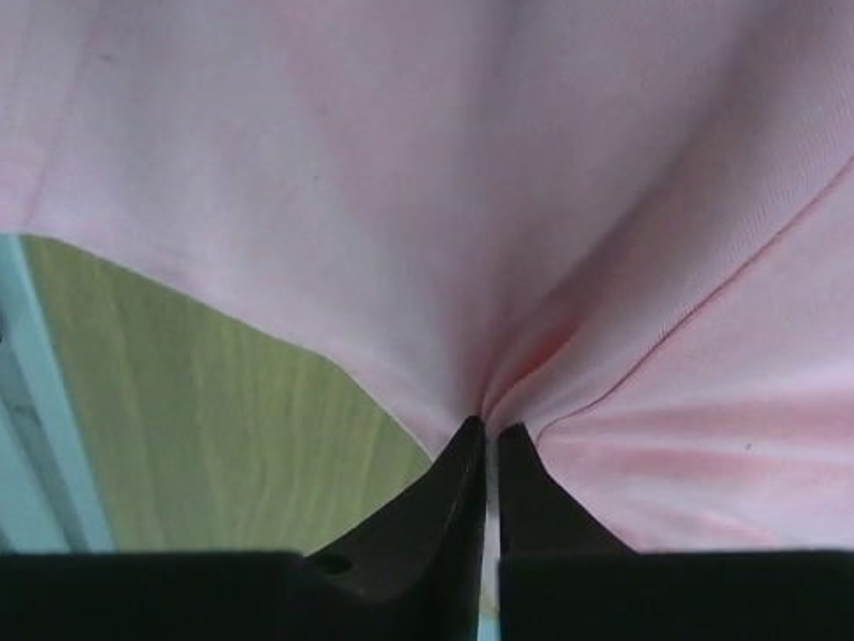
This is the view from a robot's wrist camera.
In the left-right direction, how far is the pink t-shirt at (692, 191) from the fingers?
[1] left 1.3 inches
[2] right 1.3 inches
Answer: 2
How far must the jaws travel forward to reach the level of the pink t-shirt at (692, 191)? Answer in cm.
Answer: 0.8 centimeters
